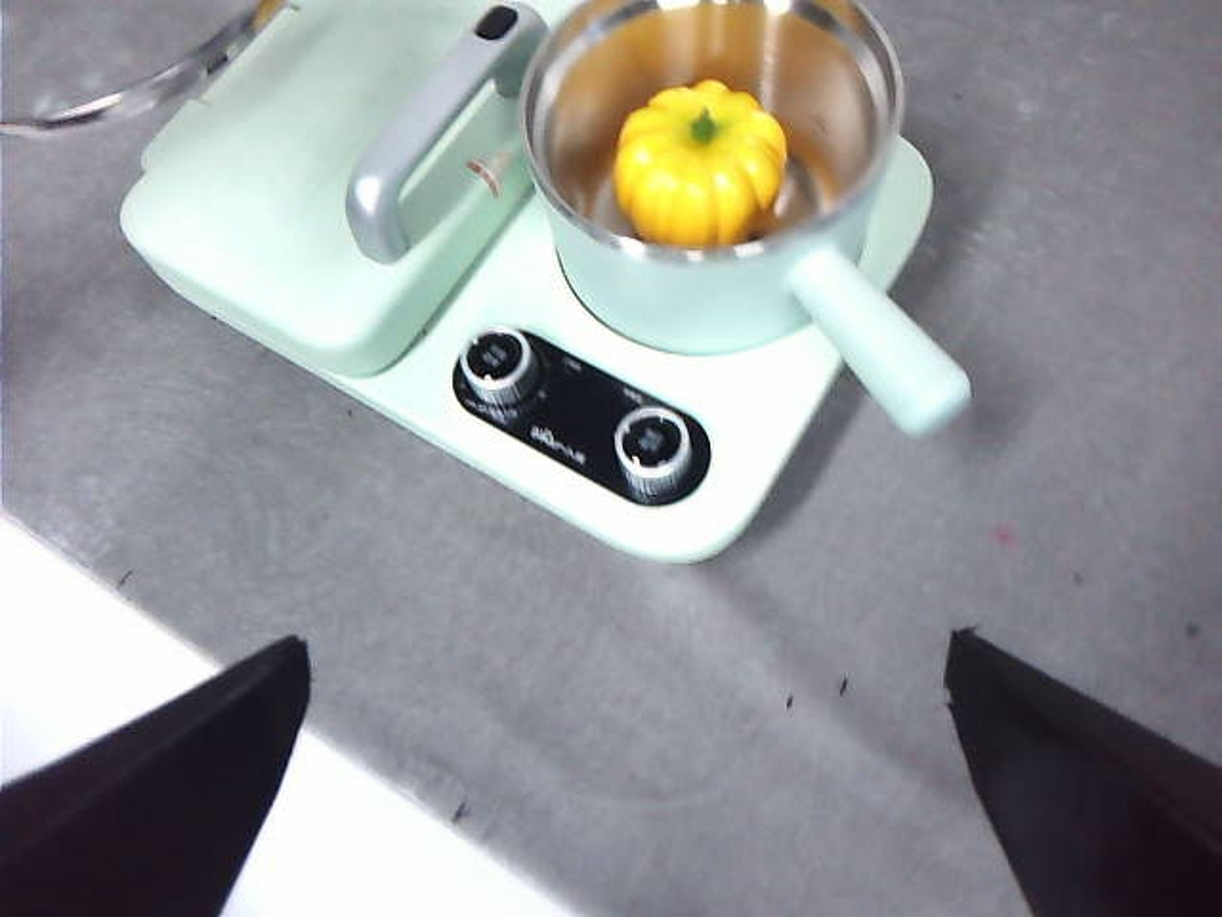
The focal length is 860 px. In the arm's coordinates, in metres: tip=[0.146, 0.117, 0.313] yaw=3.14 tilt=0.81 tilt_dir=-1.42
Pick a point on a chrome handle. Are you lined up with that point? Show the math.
Chrome handle: pixel (411, 144)
Spot straight below the gripper: (723, 794)
Offset right in the picture ≈ -0.120 m
Offset up in the picture ≈ 0.261 m
Picture right, in the arm's axes = (cos(yaw), sin(yaw)) = (cos(3.14), sin(3.14)) = (-1.000, 0.002)
Picture up, in the arm's axes = (-sin(yaw), cos(yaw)) = (-0.002, -1.000)
Move = offset right · picture right + offset up · picture up = -0.120 · (-1.000, 0.002) + 0.261 · (-0.002, -1.000) = (0.119, -0.261) m
Target = tip + move = (0.146, 0.117) + (0.119, -0.261) = (0.265, -0.144) m
Distance to move = √(0.119² + (-0.261)²) = 0.287 m
Lined up (within 0.02 m)? 0.287 ≥ 0.02, so no
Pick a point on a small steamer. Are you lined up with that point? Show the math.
Small steamer: pixel (684, 302)
Spot straight below the gripper: (723, 794)
Offset right in the picture ≈ -0.003 m
Offset up in the picture ≈ 0.188 m
Picture right, in the arm's axes = (cos(yaw), sin(yaw)) = (cos(3.14), sin(3.14)) = (-1.000, 0.002)
Picture up, in the arm's axes = (-sin(yaw), cos(yaw)) = (-0.002, -1.000)
Move = offset right · picture right + offset up · picture up = -0.003 · (-1.000, 0.002) + 0.188 · (-0.002, -1.000) = (0.003, -0.188) m
Target = tip + move = (0.146, 0.117) + (0.003, -0.188) = (0.149, -0.071) m
Distance to move = √(0.003² + (-0.188)²) = 0.188 m
Lined up (within 0.02 m)? 0.188 ≥ 0.02, so no
